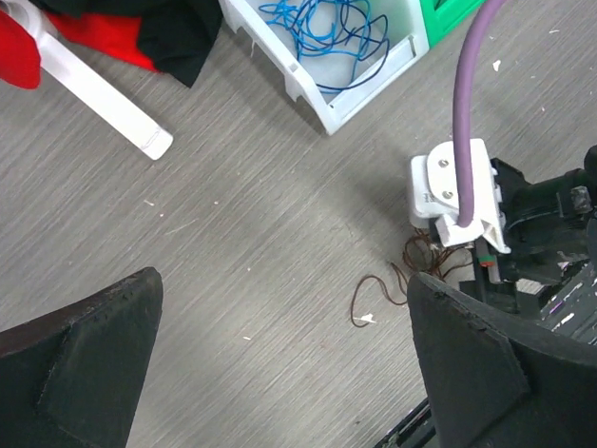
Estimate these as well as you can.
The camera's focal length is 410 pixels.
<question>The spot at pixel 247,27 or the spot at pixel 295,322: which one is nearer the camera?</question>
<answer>spot at pixel 247,27</answer>
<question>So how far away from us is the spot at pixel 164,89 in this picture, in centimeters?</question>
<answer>40.5</answer>
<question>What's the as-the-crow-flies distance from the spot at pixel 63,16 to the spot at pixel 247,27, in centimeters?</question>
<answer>19.1</answer>
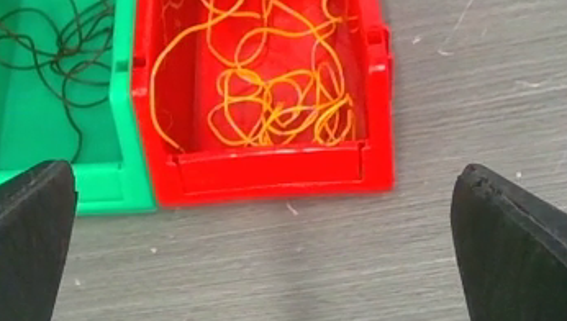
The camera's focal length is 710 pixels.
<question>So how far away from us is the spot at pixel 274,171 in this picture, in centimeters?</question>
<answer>35.0</answer>
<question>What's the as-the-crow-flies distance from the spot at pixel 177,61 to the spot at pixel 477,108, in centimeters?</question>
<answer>16.6</answer>
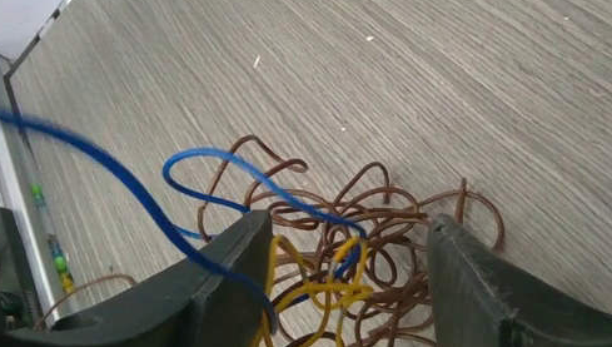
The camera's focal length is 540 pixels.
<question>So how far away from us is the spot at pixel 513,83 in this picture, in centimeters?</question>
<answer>20.3</answer>
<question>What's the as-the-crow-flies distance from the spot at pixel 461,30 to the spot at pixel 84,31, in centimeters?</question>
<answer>30.5</answer>
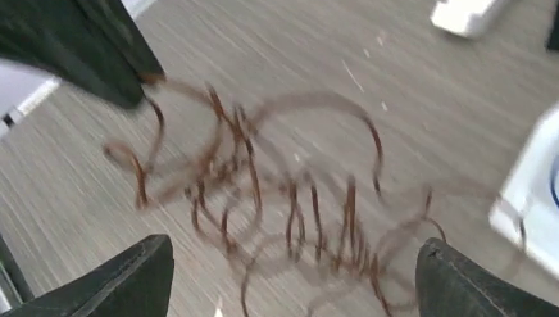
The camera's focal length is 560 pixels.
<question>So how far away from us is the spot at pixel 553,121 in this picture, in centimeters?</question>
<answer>26.6</answer>
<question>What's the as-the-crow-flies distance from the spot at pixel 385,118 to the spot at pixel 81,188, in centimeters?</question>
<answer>26.1</answer>
